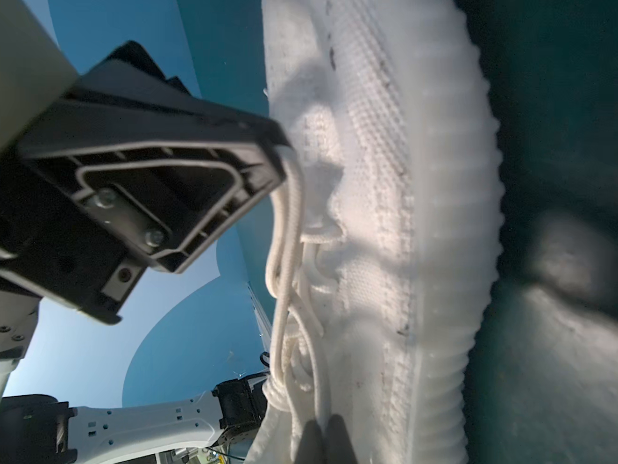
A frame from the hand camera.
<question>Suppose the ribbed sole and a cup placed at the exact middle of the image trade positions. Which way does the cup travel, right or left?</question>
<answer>right</answer>
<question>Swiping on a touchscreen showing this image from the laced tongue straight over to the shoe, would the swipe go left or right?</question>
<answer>right</answer>
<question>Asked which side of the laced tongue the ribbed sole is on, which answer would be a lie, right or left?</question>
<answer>left</answer>
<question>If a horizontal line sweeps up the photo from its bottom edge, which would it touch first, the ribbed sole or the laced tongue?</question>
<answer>the laced tongue</answer>
